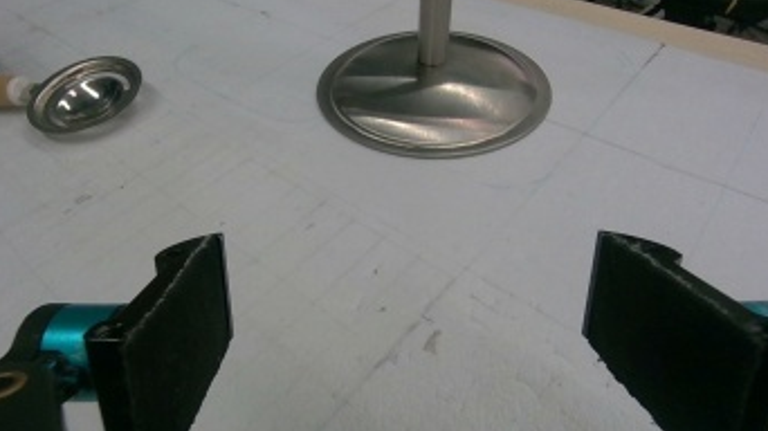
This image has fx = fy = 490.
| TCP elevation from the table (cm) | 8.2 |
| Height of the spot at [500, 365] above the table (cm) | 0.0 |
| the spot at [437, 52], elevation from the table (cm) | 2.3 |
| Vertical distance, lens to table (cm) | 17.1 |
